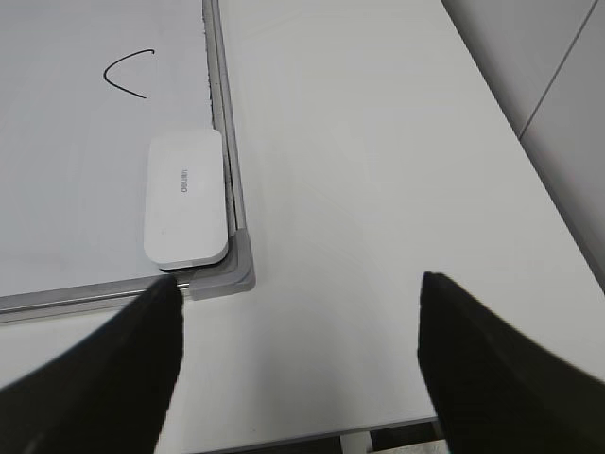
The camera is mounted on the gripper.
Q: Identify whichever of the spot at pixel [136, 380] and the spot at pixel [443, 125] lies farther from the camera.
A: spot at pixel [443, 125]
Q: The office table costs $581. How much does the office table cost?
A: The office table costs $581.
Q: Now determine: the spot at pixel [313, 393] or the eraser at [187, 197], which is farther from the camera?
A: eraser at [187, 197]
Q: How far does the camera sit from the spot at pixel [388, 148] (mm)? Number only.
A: 442
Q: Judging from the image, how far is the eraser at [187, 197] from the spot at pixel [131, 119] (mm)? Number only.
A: 138
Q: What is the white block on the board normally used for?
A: Wiping a whiteboard clean
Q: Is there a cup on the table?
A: No, there's no cup.
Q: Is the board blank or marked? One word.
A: Marked
